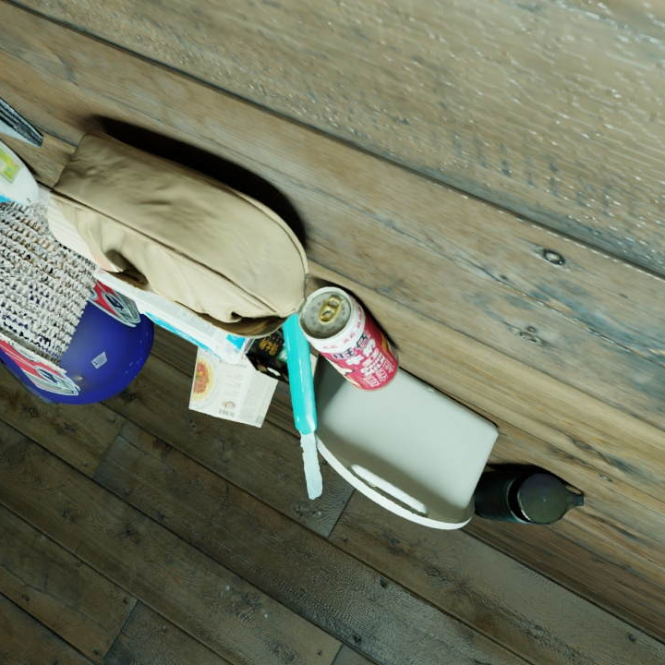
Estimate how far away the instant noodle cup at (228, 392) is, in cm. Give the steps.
Opposite edges: (192, 378), (272, 397)
True size across the line of sight ≈ 10.7 cm
Apparent size = √((272 − 192)² + (397 − 378)²) = 82 px
Focal length ≈ 850 px
Distance from the camera = focal length × true size ÷ apparent size = 850 × 10.7 ÷ 82 = 110.9 cm
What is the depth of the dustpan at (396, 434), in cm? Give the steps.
Opposite edges: (315, 371), (484, 469)
True size across the line of sight ≈ 21.9 cm
Apparent size = √((484 − 315)² + (469 − 371)²) = 195 px
Distance from the camera = focal length × true size ÷ apparent size = 850 × 21.9 ÷ 195 = 95.5 cm
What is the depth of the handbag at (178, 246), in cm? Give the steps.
Opposite edges: (58, 178), (304, 299)
True size across the line of sight ≈ 20.5 cm
Apparent size = √((304 − 58)² + (299 − 178)²) = 274 px
Distance from the camera = focal length × true size ÷ apparent size = 850 × 20.5 ÷ 274 = 63.6 cm
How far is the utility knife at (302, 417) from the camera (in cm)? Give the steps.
Opposite edges: (293, 314), (316, 498)
True size across the line of sight ≈ 18.6 cm
Apparent size = √((316 − 293)² + (498 − 314)²) = 185 px
Distance from the camera = focal length × true size ÷ apparent size = 850 × 18.6 ÷ 185 = 85.5 cm
